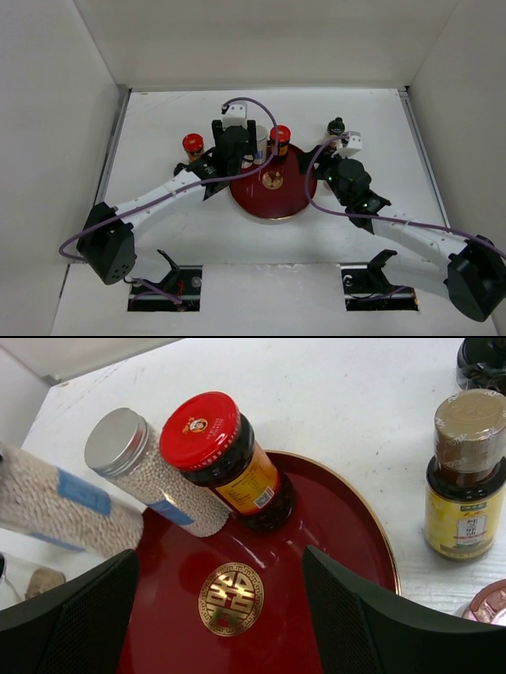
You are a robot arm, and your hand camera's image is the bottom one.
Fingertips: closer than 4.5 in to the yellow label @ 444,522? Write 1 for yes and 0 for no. 0
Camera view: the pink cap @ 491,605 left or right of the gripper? right
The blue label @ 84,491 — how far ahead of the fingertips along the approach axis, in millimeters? 115 mm
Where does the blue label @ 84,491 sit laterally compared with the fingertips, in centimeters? left: 11.4 cm
